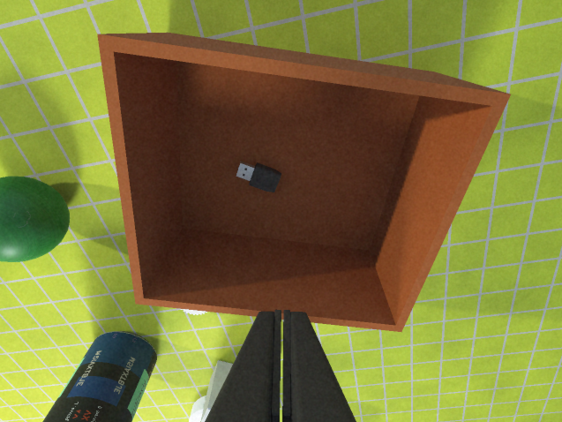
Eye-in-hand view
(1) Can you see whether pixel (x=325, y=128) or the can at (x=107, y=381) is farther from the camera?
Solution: It's the can at (x=107, y=381).
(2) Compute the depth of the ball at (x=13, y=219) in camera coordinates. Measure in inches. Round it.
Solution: It's 9in away.
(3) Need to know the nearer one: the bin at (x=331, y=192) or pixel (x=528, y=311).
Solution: Pretty sure it's the bin at (x=331, y=192).
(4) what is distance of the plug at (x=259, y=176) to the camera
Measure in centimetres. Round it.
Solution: Its depth is about 25cm.
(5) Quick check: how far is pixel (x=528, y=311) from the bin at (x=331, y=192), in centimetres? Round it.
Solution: Around 26cm, point to point.
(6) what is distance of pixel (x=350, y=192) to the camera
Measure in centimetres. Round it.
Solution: Pixel (x=350, y=192) sits about 27cm away.
